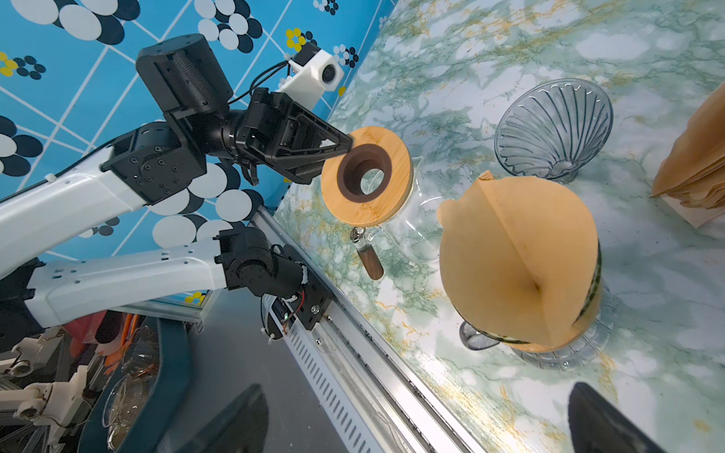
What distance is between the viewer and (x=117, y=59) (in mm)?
636

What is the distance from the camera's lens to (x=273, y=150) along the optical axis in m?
0.34

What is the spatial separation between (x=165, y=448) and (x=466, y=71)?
0.92 m

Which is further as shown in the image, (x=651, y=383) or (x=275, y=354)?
(x=275, y=354)

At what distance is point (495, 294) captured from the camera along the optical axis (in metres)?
0.20

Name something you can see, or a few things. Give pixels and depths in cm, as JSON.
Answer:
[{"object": "brown paper coffee filter", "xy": [514, 261], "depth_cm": 21.6}]

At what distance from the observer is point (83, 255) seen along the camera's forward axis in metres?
0.72

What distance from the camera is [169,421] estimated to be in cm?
73.5

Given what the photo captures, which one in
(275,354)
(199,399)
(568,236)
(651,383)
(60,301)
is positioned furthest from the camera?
(199,399)

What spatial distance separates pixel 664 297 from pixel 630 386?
80mm

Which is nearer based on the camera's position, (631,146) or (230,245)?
(631,146)

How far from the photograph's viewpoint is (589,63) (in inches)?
13.86

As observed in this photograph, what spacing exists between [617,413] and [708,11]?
463mm

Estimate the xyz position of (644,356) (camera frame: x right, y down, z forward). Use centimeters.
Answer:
(24.2, 10.6, 22.8)

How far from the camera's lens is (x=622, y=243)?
26.6 centimetres

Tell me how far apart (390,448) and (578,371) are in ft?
0.76

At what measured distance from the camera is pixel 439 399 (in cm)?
34.8

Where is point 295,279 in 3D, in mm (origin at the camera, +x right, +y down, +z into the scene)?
(-110, 88, 577)
